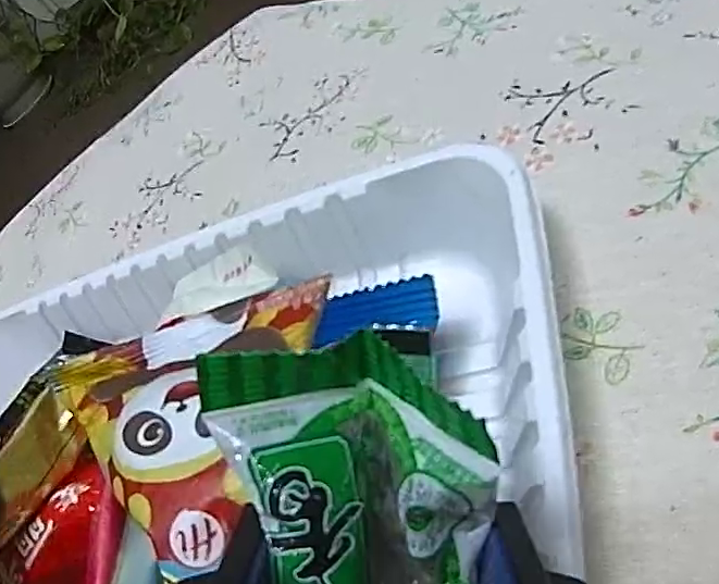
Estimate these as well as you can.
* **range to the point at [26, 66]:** 182.9 cm
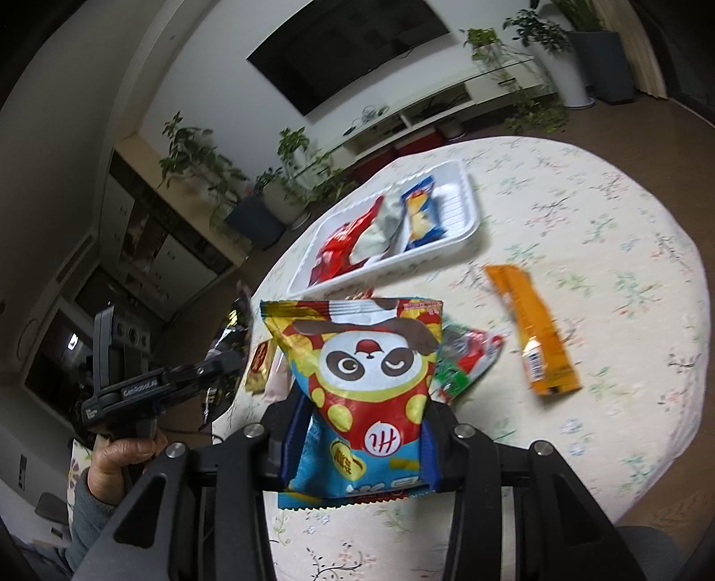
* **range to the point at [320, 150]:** 192.4 cm
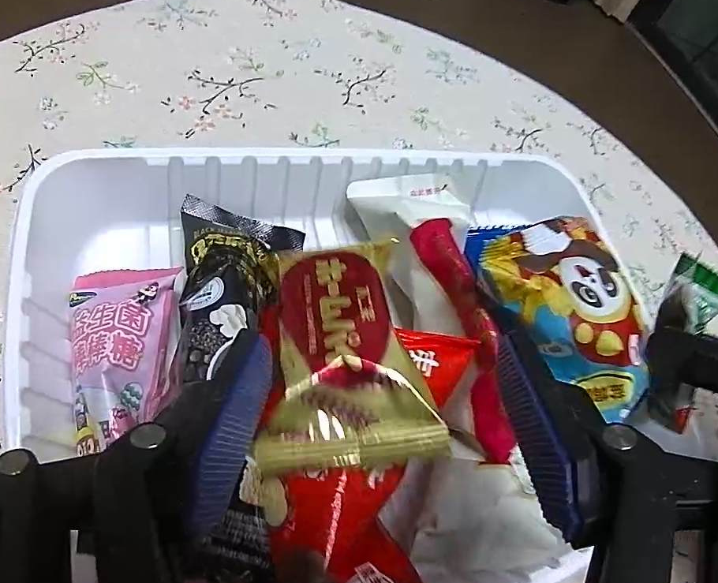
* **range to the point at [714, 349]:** 15.2 cm
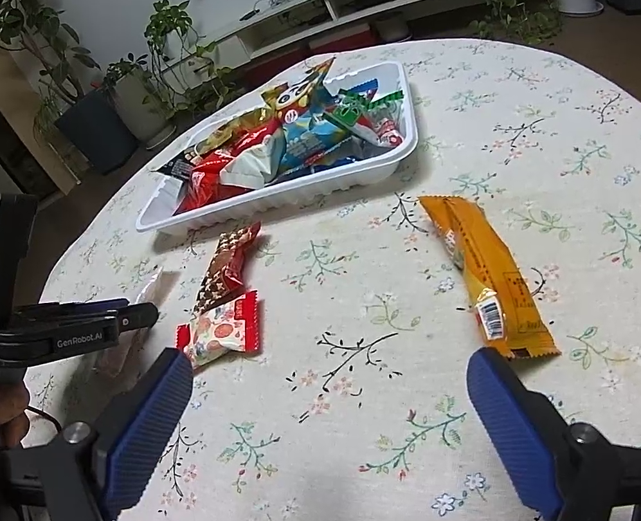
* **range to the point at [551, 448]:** 6.5 cm
